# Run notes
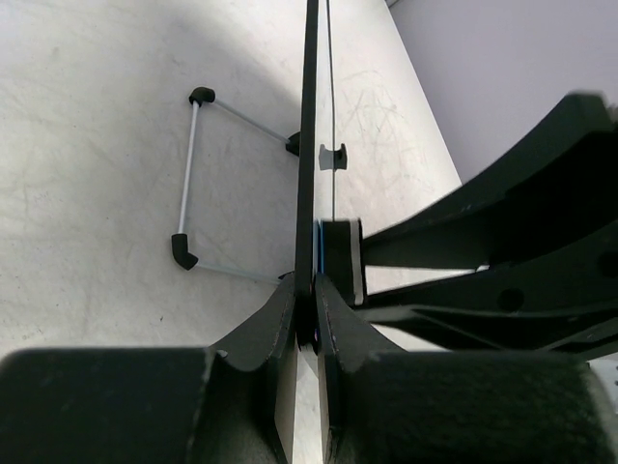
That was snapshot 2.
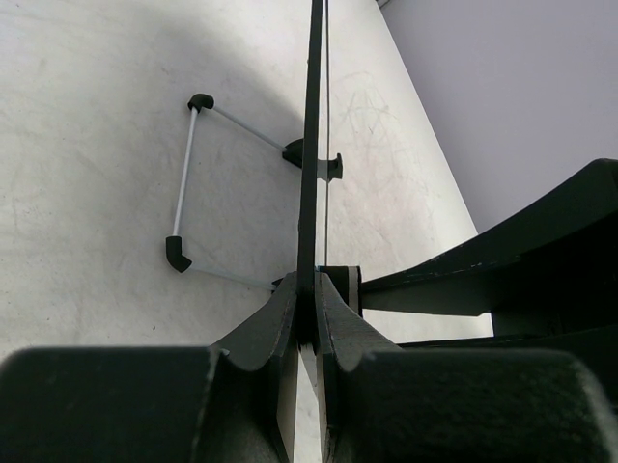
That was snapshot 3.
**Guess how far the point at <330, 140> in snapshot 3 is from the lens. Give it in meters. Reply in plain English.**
Close to 0.467 m.

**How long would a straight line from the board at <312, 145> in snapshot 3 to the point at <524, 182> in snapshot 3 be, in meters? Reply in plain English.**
Estimated: 0.765 m.

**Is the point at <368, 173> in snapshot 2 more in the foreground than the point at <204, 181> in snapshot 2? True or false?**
False

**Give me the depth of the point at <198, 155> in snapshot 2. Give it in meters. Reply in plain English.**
Maybe 0.298 m.

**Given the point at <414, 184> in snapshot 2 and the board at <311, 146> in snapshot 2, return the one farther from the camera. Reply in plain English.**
The point at <414, 184> in snapshot 2 is more distant.

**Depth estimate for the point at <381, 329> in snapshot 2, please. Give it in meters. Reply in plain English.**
It's about 0.411 m away.

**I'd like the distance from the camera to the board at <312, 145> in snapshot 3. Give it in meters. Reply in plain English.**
Roughly 0.148 m.

